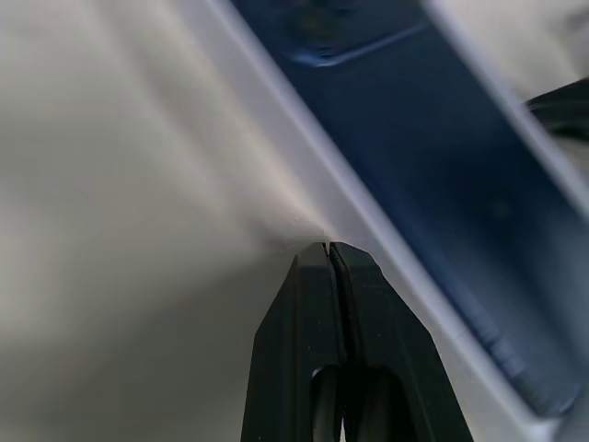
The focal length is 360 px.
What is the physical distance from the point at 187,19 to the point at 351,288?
3.42 inches

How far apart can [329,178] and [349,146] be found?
10 mm

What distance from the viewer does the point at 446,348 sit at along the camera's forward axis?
0.297 ft

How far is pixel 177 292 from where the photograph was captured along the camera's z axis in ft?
0.285

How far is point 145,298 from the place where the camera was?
0.084 metres

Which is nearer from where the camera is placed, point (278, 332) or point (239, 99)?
point (278, 332)

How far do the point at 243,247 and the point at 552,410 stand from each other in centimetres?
9.0

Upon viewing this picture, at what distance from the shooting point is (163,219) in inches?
3.58

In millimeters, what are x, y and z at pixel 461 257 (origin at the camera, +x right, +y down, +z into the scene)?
(45, 9, 96)

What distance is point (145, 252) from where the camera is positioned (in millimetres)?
87

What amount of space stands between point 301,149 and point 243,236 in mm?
28

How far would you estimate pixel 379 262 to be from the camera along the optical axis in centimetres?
9.5

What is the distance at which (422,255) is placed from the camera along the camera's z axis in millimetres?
93

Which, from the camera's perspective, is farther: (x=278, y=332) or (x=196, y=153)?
(x=196, y=153)

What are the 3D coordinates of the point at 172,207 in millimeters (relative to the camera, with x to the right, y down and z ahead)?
(-31, -4, 93)

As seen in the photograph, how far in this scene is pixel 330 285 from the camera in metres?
0.072

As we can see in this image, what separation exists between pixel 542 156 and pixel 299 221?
0.089m

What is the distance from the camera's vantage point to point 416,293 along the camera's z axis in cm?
9.1

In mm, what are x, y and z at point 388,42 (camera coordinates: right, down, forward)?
(29, -55, 111)

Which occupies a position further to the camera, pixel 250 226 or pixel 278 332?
pixel 250 226

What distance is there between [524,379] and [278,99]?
9.5 cm
